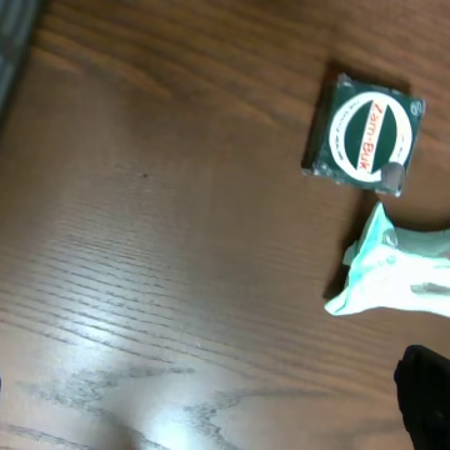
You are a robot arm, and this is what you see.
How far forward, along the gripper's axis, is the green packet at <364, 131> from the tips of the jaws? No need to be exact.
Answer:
Something like 0.19 m.
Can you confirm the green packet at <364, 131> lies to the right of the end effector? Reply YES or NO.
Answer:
YES
